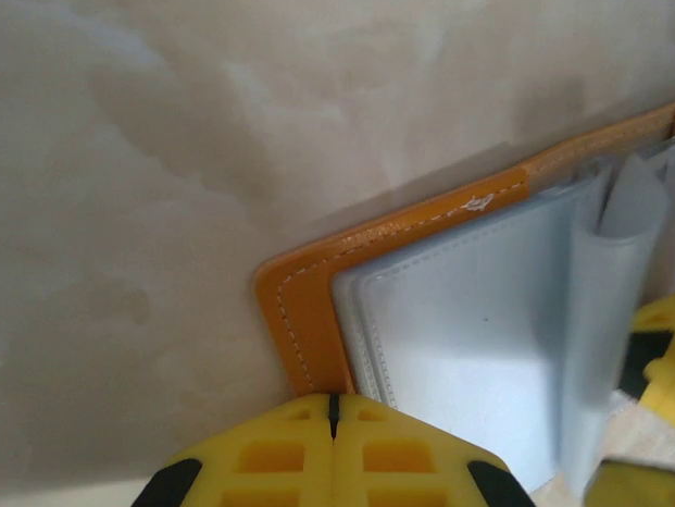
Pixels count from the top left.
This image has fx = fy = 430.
Tell me the distance from the viewpoint to point (98, 262). Give it in inches.

2.5 in

Tell me the distance from the viewpoint to the desk at (154, 157). Give it in inches.

2.4 in

Tell me the distance from the viewpoint to the open card holder at (300, 309). Give it in inches.

3.1 in

Tell me the distance from the viewpoint to point (263, 347). Give it in inches.

3.3 in

Tell me the distance from the viewpoint to point (517, 128). Give it in inches.

3.4 in

Tell me the distance from the viewpoint to point (415, 21). Give it in inches.

2.8 in

